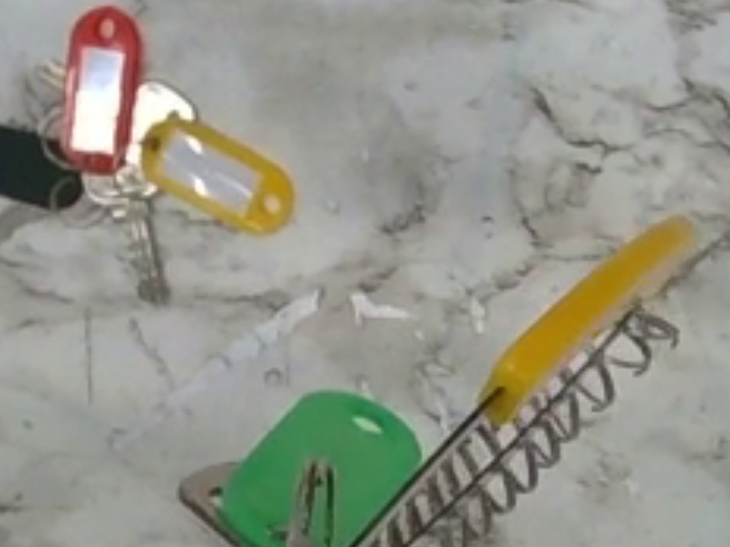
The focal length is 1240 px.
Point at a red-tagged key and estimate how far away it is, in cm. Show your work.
Pixel: (105, 51)
Edges: (91, 170), (110, 8)
Size in the image = sqrt((110 - 91)^2 + (170 - 8)^2) = 163 px
Actual size: about 4.8 cm
Distance = focal length * actual size / size in the image = 1240 * 4.8 / 163 = 36.5 cm
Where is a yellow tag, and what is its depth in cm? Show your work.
Pixel: (190, 155)
Edges: (144, 136), (292, 213)
Size in the image = sqrt((292 - 144)^2 + (213 - 136)^2) = 167 px
Actual size: about 5.0 cm
Distance = focal length * actual size / size in the image = 1240 * 5.0 / 167 = 37.1 cm
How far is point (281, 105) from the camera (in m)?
0.36
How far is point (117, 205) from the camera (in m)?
0.38
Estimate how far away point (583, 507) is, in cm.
36.6
